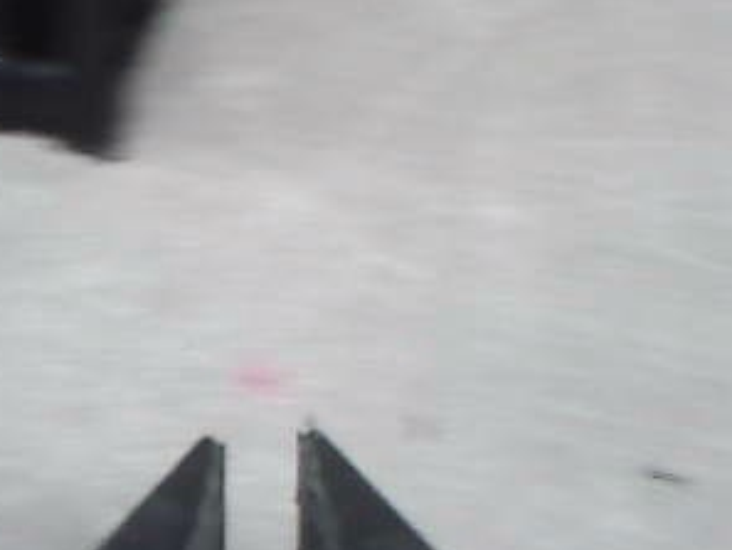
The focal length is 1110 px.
range to the spot at (518, 75):
32.5 cm
range to the spot at (452, 294):
27.1 cm
the spot at (309, 183) camera depth:
28.7 cm
the spot at (494, 272) depth from viewpoint:
27.8 cm
the spot at (452, 294)–the spot at (691, 122) distance:
10.0 cm
3D dist the spot at (255, 151) to the spot at (309, 183):
1.8 cm
the spot at (691, 122) depth:
32.3 cm
